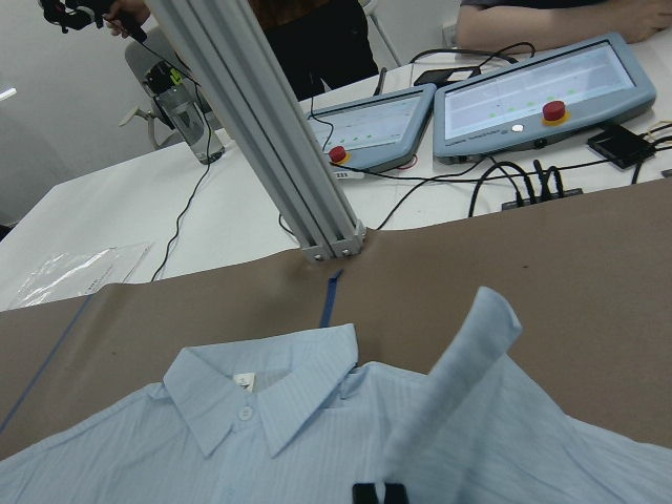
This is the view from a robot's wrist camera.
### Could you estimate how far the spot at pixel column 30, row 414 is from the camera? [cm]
I'd say 55.0 cm.

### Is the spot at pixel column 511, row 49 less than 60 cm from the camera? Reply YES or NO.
NO

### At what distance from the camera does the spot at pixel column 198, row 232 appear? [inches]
Its depth is about 36.5 in.

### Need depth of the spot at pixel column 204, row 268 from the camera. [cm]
It's roughly 83.0 cm from the lens.

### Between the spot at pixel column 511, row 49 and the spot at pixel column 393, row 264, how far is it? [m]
Just about 0.616 m.

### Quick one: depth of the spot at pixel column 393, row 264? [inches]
Maybe 19.1 in.

